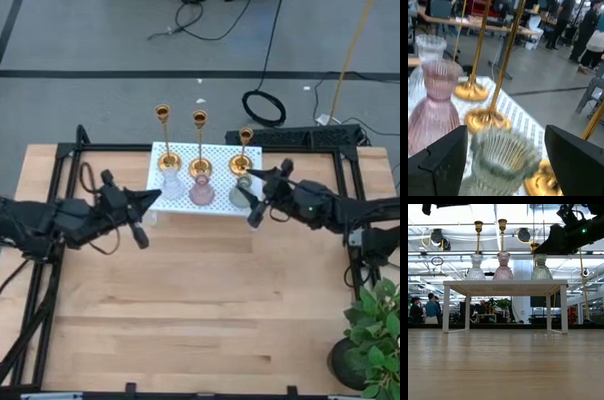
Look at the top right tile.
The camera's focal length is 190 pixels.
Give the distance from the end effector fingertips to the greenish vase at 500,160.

Approx. 1.8 cm.

